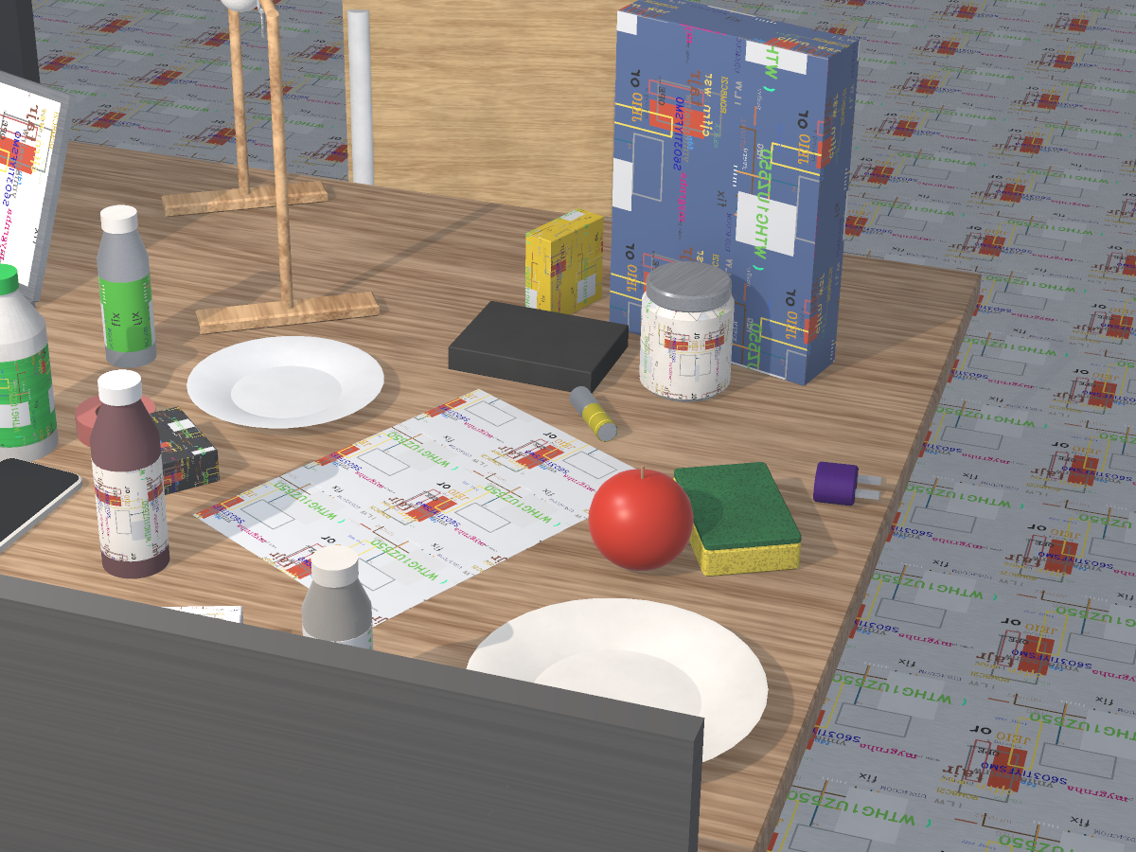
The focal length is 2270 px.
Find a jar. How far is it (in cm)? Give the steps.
Location: (686, 331)
Edge pixels: (683, 402), (690, 262)
Span in the image = sqrt((690 - 683)**2 + (402 - 262)**2) = 140 px
Real span ~ 11.7 cm
Distance from the camera = focal length * real span / span in the image = 2270 * 11.7 / 140 = 189.7 cm
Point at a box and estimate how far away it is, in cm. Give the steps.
Location: (565, 262)
Edge pixels: (564, 215), (564, 312)
Span in the image = 312 - 215 = 97 px
Real span ~ 8.7 cm
Distance from the camera = focal length * real span / span in the image = 2270 * 8.7 / 97 = 203.6 cm
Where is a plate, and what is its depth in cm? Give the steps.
Location: (285, 381)
Edge pixels: (187, 381), (382, 381)
Span in the image = 382 - 187 = 195 px
Real span ~ 16.2 cm
Distance from the camera = focal length * real span / span in the image = 2270 * 16.2 / 195 = 188.6 cm
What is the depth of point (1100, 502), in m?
3.464
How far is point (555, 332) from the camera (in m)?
1.963
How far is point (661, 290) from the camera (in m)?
1.863
